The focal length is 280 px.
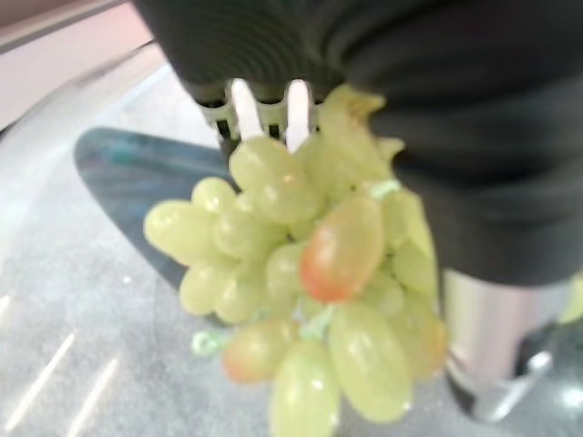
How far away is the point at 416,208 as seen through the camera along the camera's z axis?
10.5 cm

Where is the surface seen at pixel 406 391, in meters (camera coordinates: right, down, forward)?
(0.035, 0.050, 0.092)

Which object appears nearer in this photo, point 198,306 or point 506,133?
point 506,133

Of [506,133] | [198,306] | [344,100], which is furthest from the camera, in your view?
[198,306]

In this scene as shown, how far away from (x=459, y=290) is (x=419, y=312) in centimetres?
3.2

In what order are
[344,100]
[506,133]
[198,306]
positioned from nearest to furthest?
[506,133], [344,100], [198,306]

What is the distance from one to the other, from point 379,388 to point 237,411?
0.068m

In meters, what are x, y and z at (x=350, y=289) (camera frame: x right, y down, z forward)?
(0.017, 0.017, 0.090)

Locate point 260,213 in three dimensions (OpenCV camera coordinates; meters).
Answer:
(-0.015, -0.009, 0.110)

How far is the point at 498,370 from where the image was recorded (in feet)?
0.257

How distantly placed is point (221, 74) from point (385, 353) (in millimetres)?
96

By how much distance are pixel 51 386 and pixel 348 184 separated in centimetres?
17.2

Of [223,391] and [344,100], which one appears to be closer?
[344,100]

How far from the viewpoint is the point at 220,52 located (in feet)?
0.204

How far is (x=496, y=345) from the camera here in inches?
2.92

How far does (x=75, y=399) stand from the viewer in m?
0.135

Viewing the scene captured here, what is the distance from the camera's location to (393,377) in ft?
0.305

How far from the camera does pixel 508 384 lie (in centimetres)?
8.0

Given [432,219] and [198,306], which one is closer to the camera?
[432,219]

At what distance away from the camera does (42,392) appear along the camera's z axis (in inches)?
5.43

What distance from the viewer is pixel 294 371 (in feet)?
0.324

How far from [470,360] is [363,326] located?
31mm

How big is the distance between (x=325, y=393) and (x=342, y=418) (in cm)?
2.6
